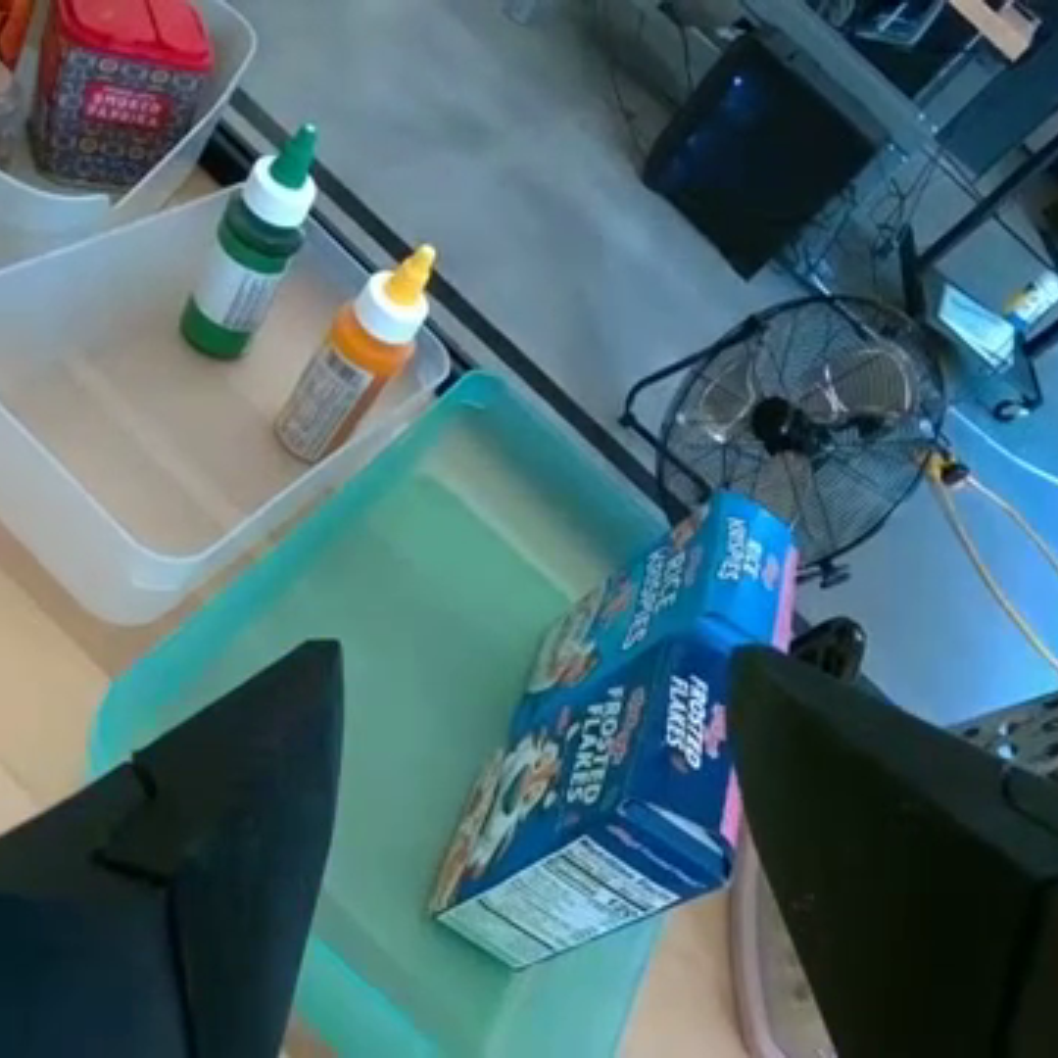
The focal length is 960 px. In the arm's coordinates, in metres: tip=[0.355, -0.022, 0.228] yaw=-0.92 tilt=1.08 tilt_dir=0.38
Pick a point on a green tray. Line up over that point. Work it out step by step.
Green tray: pixel (483, 524)
Spot straight below the gripper: (117, 1035)
Error right in the image ~ 0.130 m
Error up in the image ~ 0.239 m
Image right, in the arm's axes = (cos(yaw), sin(yaw)) = (cos(-0.92), sin(-0.92)) = (0.606, -0.796)
Image up, in the arm's axes = (-sin(yaw), cos(yaw)) = (0.796, 0.606)
Move = error right * image right + error up * image up = 0.130 * (0.606, -0.796) + 0.239 * (0.796, 0.606) = (0.269, 0.041) m
New position = tip + move = (0.355, -0.022) + (0.269, 0.041) = (0.624, 0.019) m
Distance to move = sqrt(0.269**2 + 0.041**2) = 0.272 m
Lined up before moving (within 0.02 m)? 0.272 >= 0.02, so no
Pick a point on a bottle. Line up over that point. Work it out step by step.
Bottle: pixel (365, 348)
Spot straight below the gripper: (117, 1035)
Error right in the image ~ 0.033 m
Error up in the image ~ 0.245 m
Image right, in the arm's axes = (cos(yaw), sin(yaw)) = (cos(-0.92), sin(-0.92)) = (0.606, -0.796)
Image up, in the arm's axes = (-sin(yaw), cos(yaw)) = (0.796, 0.606)
Move = error right * image right + error up * image up = 0.033 * (0.606, -0.796) + 0.245 * (0.796, 0.606) = (0.215, 0.122) m
New position = tip + move = (0.355, -0.022) + (0.215, 0.122) = (0.570, 0.100) m
Distance to move = sqrt(0.215**2 + 0.122**2) = 0.247 m
Lined up before moving (within 0.02 m)? 0.247 >= 0.02, so no
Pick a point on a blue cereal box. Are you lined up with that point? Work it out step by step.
Blue cereal box: pixel (595, 836)
Spot straight below the gripper: (117, 1035)
Error right in the image ~ 0.109 m
Error up in the image ~ 0.047 m
Image right, in the arm's axes = (cos(yaw), sin(yaw)) = (cos(-0.92), sin(-0.92)) = (0.606, -0.796)
Image up, in the arm's axes = (-sin(yaw), cos(yaw)) = (0.796, 0.606)
Move = error right * image right + error up * image up = 0.109 * (0.606, -0.796) + 0.047 * (0.796, 0.606) = (0.103, -0.058) m
New position = tip + move = (0.355, -0.022) + (0.103, -0.058) = (0.458, -0.080) m
Distance to move = sqrt(0.103**2 + (-0.058)**2) = 0.118 m
Lined up (within 0.02 m)? 0.118 >= 0.02, so no
